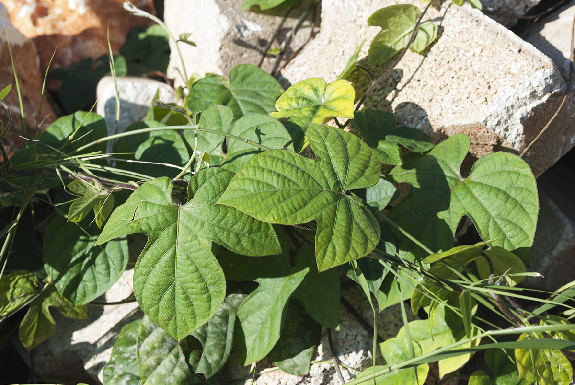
How wide should I open the fingers to get around the young leaf at <184, 247>?
[A] 19 centimeters
[B] 10 centimeters
[C] 5 centimeters
B
